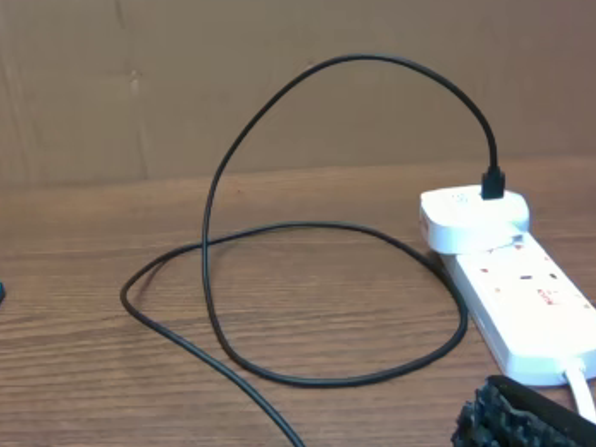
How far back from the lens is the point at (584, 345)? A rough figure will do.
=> 33 cm
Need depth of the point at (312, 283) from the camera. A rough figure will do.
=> 44 cm
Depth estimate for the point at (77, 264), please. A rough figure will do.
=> 47 cm
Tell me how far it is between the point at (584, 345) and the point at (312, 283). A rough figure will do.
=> 18 cm
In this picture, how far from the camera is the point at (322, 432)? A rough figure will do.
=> 31 cm
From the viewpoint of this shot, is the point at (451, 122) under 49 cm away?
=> nope
